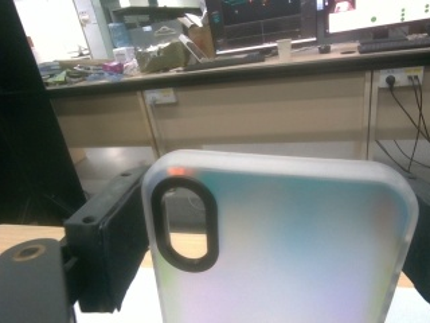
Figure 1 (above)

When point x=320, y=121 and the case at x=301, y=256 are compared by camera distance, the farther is point x=320, y=121.
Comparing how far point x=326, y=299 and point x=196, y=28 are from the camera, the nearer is point x=326, y=299.
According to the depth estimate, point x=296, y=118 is 1.5 m from the camera.
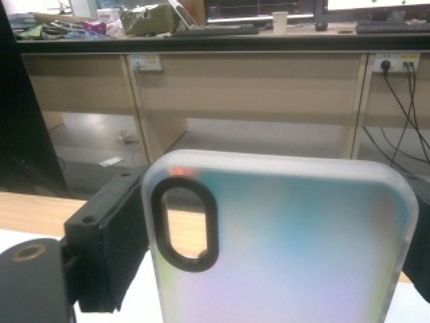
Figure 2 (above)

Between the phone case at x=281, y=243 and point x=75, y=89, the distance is 1.9 m.
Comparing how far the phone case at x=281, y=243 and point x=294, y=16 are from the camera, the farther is point x=294, y=16.
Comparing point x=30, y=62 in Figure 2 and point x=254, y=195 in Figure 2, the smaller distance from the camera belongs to point x=254, y=195 in Figure 2.
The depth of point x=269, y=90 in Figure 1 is 1.5 m.
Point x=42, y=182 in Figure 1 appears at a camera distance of 1.4 m.
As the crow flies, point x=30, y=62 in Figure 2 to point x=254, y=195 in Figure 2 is 2.0 m.
